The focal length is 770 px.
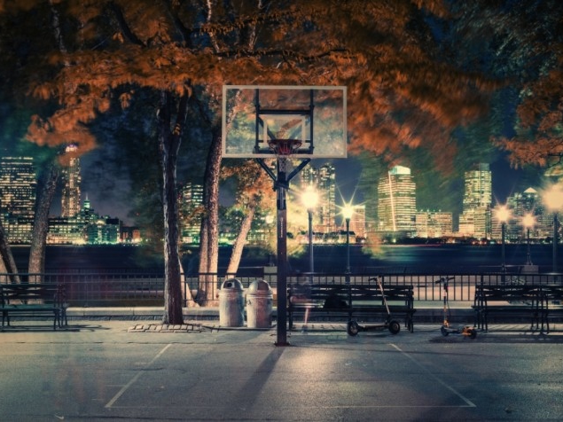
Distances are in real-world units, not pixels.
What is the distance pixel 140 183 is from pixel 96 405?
69.5 ft

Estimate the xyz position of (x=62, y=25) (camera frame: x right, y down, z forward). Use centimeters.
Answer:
(-620, -526, 2180)

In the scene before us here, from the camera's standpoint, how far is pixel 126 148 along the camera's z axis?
2886 cm

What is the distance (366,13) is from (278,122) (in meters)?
3.73

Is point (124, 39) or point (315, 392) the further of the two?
point (124, 39)

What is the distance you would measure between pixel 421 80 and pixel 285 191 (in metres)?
4.58

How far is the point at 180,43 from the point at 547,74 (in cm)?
985

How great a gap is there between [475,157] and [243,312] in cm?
815

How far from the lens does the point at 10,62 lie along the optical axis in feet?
74.4

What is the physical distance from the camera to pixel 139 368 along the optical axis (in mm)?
12064

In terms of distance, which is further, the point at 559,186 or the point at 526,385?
the point at 559,186

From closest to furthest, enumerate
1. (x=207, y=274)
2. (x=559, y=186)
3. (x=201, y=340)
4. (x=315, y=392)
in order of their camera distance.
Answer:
(x=315, y=392) → (x=201, y=340) → (x=207, y=274) → (x=559, y=186)

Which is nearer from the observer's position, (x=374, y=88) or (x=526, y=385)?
(x=526, y=385)

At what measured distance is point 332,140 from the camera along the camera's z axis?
16.4 metres

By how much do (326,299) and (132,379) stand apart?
690 centimetres

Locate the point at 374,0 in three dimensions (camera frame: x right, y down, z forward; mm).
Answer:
(2123, -4802, 17561)

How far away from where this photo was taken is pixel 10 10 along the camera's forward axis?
19457 mm

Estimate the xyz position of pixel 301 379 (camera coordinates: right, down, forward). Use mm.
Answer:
(292, 2410, 11047)

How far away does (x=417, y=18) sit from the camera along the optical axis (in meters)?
20.6

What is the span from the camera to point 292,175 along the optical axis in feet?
49.0

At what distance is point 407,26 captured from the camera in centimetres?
2044

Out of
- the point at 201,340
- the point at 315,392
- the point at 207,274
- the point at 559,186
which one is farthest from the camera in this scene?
the point at 559,186

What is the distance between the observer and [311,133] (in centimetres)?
1617
